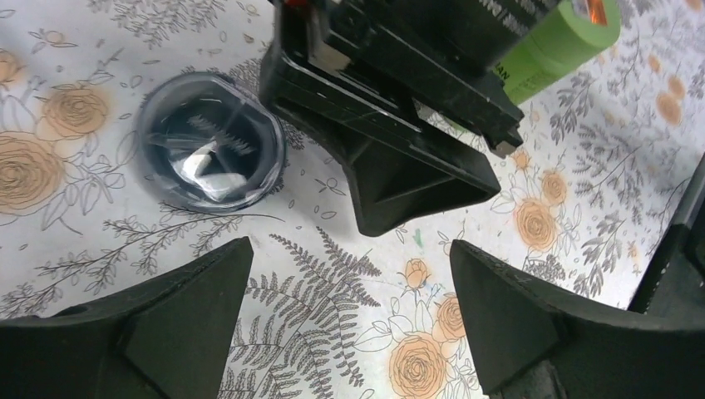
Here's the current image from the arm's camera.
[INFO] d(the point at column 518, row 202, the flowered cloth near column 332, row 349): 18 centimeters
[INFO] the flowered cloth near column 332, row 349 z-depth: 20 centimeters
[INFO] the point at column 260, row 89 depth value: 10 centimeters
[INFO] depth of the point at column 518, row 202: 28 centimeters
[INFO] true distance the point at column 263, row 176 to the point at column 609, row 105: 35 centimeters
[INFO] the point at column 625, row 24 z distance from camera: 40 centimeters
